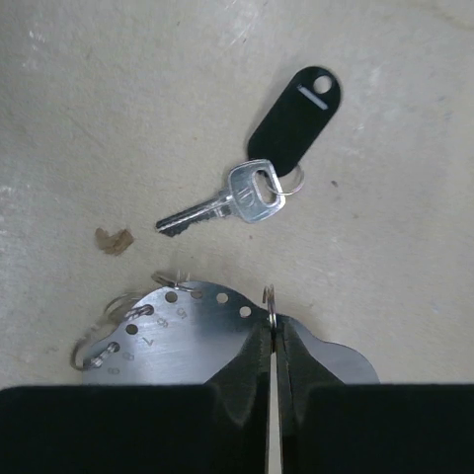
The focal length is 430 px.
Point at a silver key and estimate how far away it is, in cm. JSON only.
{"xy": [239, 201], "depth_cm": 17.5}
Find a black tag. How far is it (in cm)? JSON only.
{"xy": [299, 114], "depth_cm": 17.0}
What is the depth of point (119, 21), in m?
0.159
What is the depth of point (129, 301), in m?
0.170
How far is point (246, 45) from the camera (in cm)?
17.1
